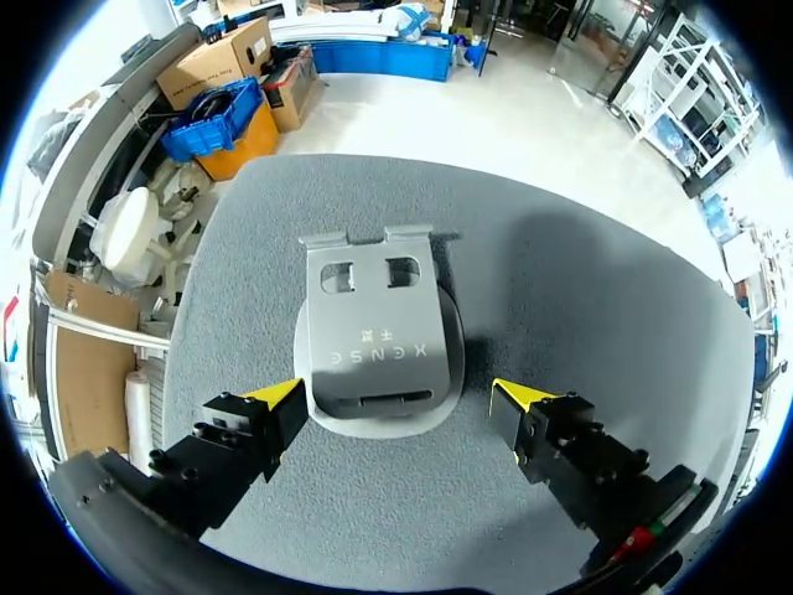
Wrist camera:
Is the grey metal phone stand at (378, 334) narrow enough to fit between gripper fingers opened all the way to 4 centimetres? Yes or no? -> no
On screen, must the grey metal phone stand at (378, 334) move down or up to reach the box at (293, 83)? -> up
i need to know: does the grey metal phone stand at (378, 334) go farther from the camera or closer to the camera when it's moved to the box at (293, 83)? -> farther
